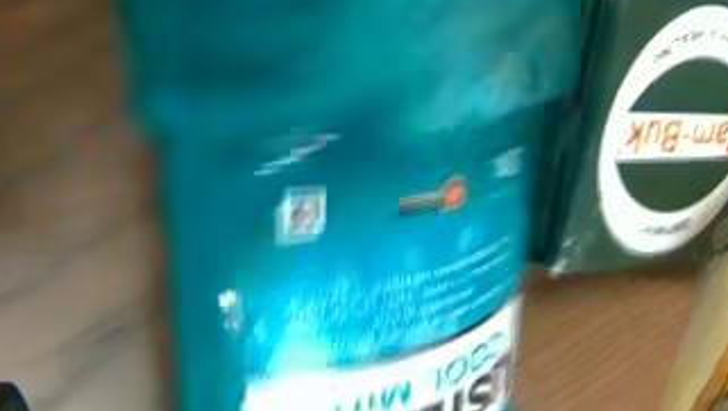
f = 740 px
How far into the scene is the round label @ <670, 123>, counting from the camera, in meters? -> 0.158m
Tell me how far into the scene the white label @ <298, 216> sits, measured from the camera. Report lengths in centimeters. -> 11.1cm
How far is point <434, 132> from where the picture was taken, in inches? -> 4.5in
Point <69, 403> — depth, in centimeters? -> 13.7cm
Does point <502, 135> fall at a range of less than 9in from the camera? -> yes
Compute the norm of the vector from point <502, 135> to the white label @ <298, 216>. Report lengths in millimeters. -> 37mm
